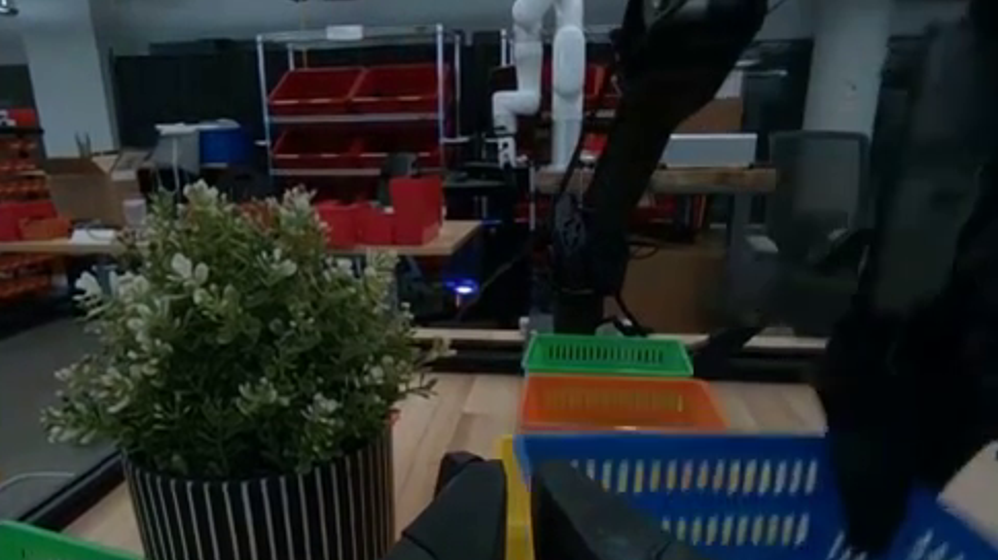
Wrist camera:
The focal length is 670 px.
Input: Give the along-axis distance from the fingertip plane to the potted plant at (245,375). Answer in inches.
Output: 6.3 in
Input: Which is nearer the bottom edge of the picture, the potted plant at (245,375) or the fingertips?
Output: The fingertips
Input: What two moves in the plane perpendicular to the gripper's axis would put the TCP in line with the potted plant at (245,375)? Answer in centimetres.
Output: Left: 10.2 cm, then down: 3.8 cm
